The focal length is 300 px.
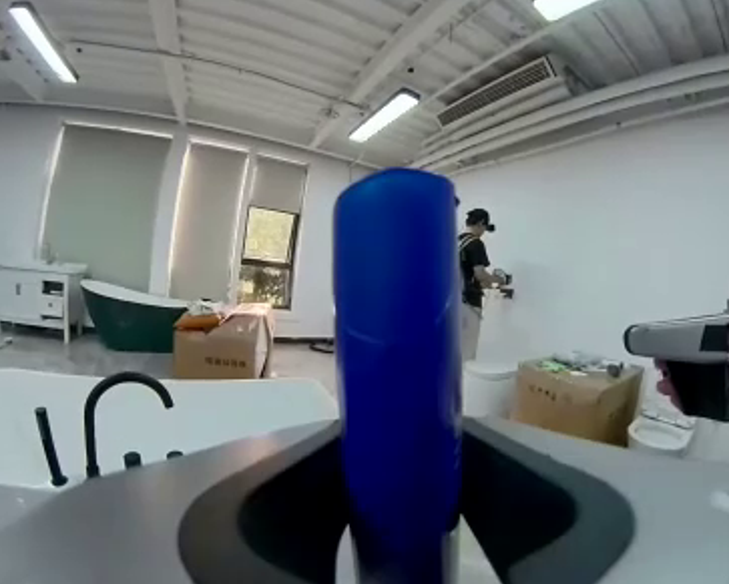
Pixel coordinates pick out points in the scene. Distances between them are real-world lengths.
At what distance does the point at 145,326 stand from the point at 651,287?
474.7 centimetres

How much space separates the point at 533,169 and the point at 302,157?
324.2cm

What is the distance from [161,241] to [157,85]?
1.896 m

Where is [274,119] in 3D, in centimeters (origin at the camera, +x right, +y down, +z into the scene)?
(-125.4, -227.2, 365.8)

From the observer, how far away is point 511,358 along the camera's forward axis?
2.858m

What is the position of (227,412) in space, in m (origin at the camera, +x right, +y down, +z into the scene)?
(-0.600, 0.524, 1.251)

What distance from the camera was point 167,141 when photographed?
3.463 meters

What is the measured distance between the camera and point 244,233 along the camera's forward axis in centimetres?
412.8

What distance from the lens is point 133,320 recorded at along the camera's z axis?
2932 mm

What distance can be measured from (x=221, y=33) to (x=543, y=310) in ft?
12.574

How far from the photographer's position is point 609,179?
78.19 inches

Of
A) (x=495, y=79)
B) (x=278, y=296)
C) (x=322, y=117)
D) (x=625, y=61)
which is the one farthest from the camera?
(x=278, y=296)

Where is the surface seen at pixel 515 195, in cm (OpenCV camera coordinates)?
(161.6, -104.7, 291.3)

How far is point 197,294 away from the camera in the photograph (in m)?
3.968

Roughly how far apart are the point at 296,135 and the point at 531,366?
396.8 cm

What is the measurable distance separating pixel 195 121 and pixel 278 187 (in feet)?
4.742

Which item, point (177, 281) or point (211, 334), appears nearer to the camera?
point (211, 334)

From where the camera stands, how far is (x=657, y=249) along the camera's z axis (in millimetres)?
1647

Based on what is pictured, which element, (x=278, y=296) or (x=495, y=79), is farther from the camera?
(x=278, y=296)

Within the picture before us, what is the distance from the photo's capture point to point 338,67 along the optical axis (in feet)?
7.892

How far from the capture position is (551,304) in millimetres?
2489

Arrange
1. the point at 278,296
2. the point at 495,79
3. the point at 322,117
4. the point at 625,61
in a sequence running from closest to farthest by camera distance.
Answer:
the point at 625,61 < the point at 495,79 < the point at 322,117 < the point at 278,296

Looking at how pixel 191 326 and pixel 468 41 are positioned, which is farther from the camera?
pixel 191 326
